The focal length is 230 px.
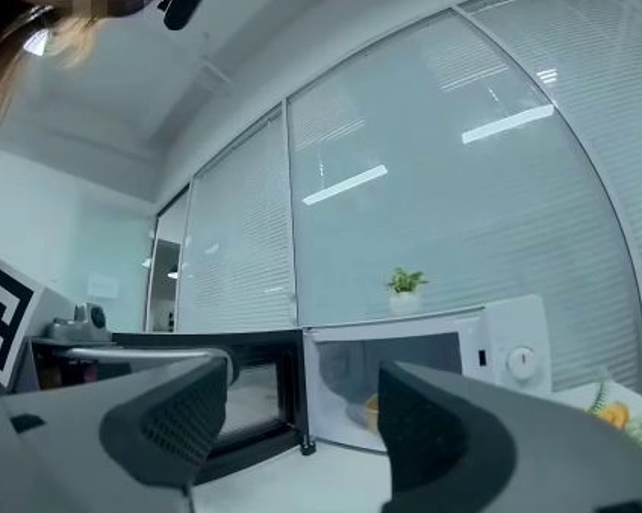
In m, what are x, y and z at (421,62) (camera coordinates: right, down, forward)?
(0.454, -0.822, 0.774)

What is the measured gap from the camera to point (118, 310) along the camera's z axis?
5.490 feet

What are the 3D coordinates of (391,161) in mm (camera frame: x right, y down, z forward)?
(259, -342, 782)

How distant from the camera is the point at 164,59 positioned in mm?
1513

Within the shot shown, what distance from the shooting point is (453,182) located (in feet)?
2.130

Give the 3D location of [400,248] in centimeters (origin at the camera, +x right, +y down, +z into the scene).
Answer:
(25.1, -2.3, 71.0)

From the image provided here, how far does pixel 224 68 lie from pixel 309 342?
8.534 ft

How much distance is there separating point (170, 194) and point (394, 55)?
223.8 cm

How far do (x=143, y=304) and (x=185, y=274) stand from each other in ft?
3.210

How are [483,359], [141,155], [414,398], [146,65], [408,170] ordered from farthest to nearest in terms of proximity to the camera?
[141,155] → [146,65] → [408,170] → [483,359] → [414,398]

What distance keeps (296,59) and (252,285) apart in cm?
152.0

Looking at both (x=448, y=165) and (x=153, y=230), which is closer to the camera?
(x=448, y=165)

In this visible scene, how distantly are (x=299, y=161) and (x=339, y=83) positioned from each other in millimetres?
478

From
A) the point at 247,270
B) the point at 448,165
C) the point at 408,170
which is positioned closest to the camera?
the point at 448,165

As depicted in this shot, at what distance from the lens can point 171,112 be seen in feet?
6.819

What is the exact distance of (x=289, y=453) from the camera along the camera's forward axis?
0.358 metres

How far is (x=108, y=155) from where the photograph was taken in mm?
1847

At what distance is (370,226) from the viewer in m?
0.782

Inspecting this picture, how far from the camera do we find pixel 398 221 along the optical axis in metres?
0.728

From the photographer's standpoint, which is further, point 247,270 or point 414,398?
point 247,270

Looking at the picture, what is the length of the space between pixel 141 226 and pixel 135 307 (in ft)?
2.957

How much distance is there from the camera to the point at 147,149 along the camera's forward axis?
2.287 meters
